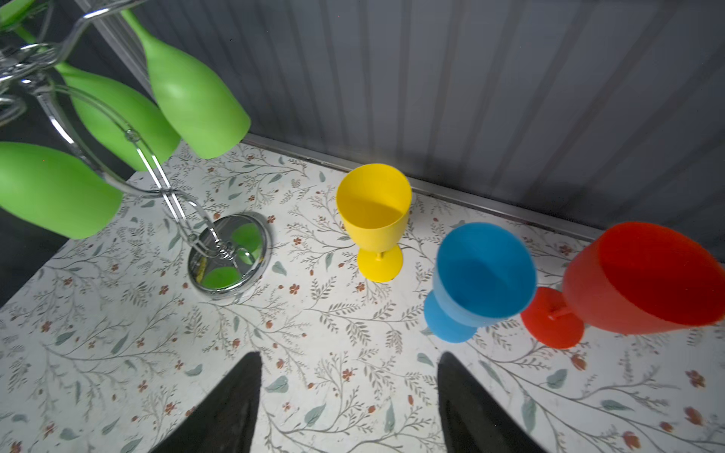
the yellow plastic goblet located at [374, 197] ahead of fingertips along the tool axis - 25 centimeters
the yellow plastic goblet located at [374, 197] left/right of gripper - Right
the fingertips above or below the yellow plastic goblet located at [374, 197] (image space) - Below
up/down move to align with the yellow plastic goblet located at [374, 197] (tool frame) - Down by 4 centimeters
